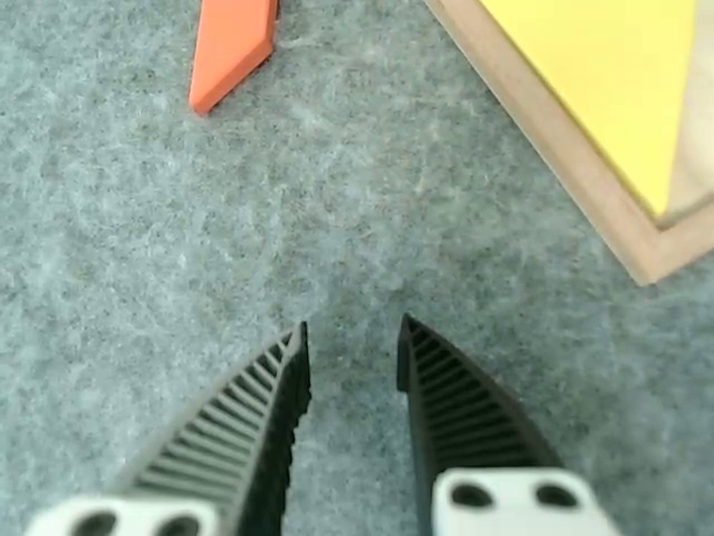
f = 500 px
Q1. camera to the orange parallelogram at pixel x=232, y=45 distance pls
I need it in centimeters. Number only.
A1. 16.8

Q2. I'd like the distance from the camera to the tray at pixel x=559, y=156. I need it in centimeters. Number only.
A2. 14.3

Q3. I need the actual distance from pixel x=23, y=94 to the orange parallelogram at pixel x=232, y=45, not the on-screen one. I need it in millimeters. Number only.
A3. 87

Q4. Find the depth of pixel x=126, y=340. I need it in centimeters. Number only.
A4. 16.1

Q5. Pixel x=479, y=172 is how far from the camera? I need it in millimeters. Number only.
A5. 152

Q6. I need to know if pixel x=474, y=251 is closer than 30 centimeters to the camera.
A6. yep

